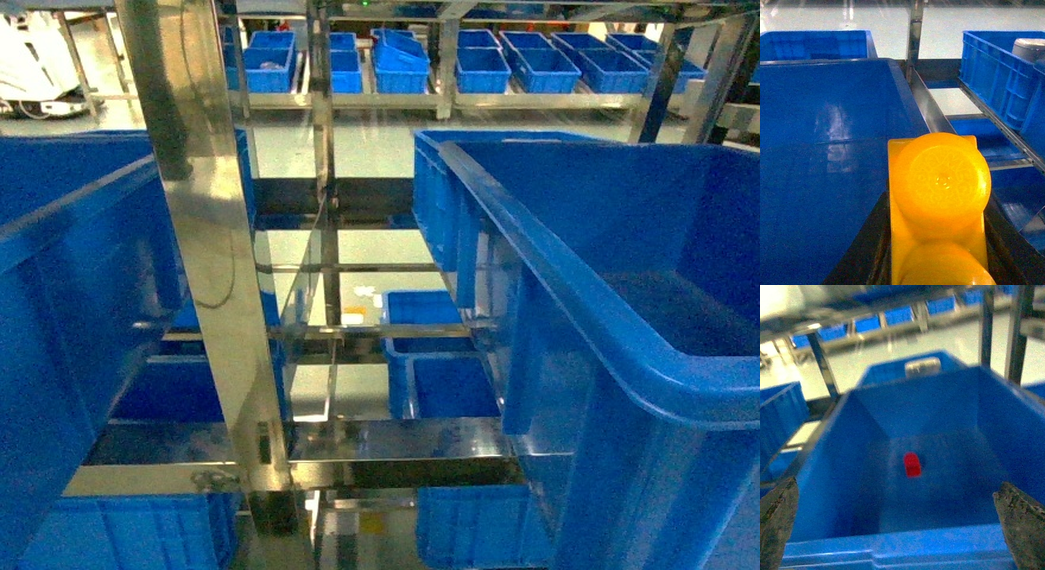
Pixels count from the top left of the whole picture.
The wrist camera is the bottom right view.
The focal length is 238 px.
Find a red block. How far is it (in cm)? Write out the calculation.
Position in the image: (912, 464)
Opposite edges: (910, 451), (914, 477)
Size in the image = sqrt((914 - 910)^2 + (477 - 451)^2) = 26 px
Real size ≈ 5.8 cm
Distance = focal length * real size / size in the image = 238 * 5.8 / 26 = 53.1 cm
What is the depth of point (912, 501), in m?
0.48
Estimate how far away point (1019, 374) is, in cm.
90.1
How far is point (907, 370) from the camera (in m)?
0.89
